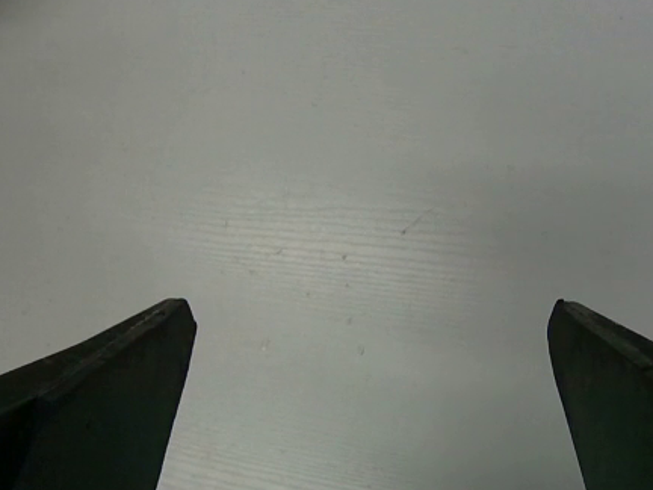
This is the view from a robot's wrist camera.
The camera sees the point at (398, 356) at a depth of 31.4 centimetres.
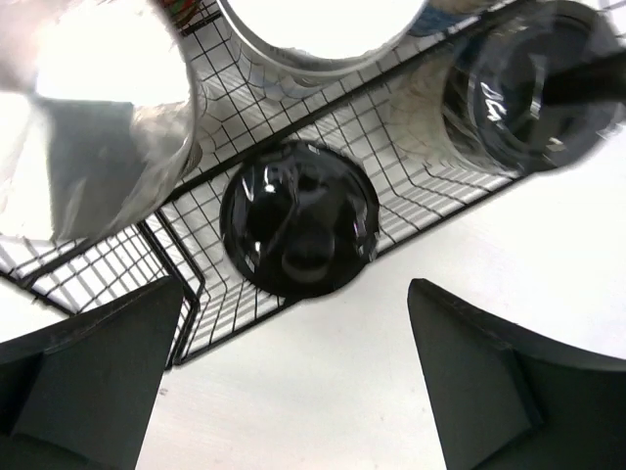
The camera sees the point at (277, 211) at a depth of 13.2 centimetres.
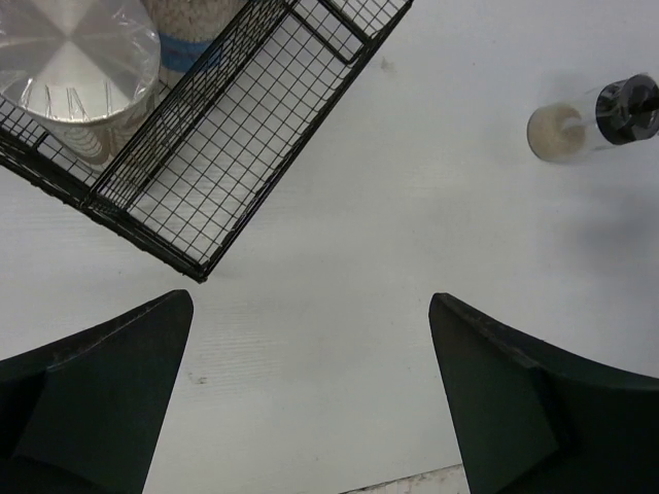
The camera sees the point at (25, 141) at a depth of 30.7 centimetres.
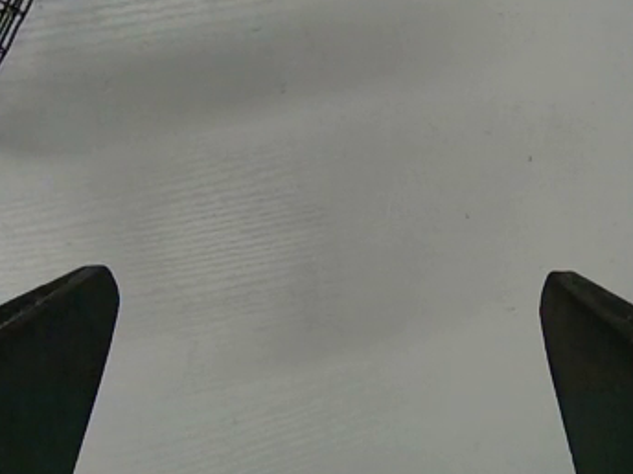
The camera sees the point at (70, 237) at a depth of 28.7 centimetres.
